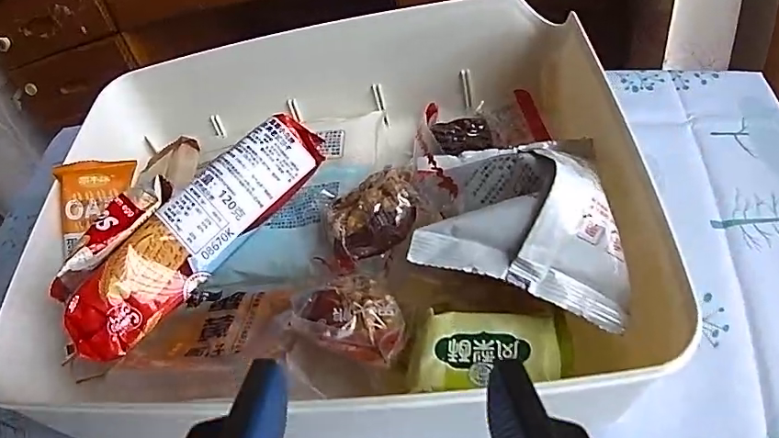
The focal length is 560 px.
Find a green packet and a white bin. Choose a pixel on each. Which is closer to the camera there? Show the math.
Green packet: at (457, 346), depth ≈ 22.5 cm
White bin: at (407, 56), depth ≈ 35.2 cm
Depths: 22.5 < 35.2
Answer: green packet
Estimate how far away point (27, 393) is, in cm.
24.0
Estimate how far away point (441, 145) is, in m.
0.345
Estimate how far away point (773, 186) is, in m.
0.296
